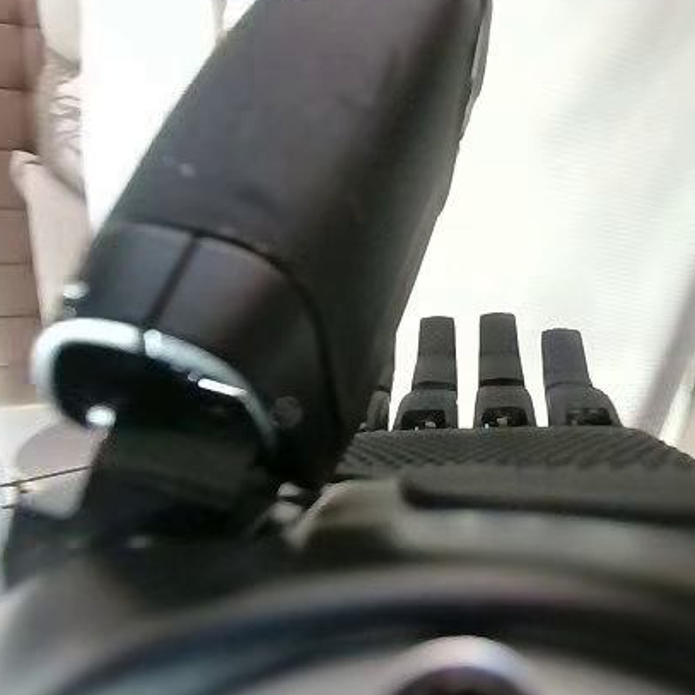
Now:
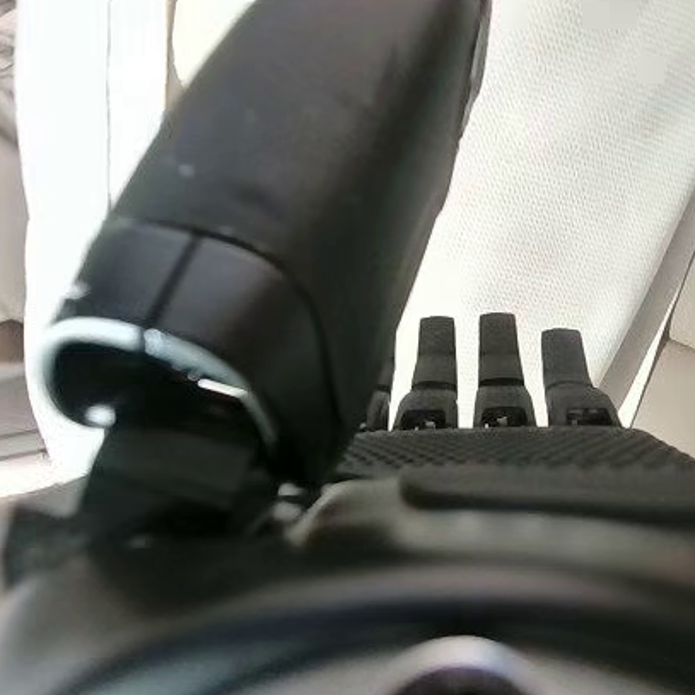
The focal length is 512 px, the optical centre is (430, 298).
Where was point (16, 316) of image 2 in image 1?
hidden
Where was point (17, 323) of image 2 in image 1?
hidden
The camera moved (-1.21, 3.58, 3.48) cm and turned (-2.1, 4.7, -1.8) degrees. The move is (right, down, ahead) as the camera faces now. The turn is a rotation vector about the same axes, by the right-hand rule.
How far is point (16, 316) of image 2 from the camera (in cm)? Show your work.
In image 1: hidden, so can't triangulate
Estimated depth ≈ 189.9 cm
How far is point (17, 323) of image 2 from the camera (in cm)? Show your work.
In image 1: hidden, so can't triangulate
Estimated depth ≈ 191.8 cm
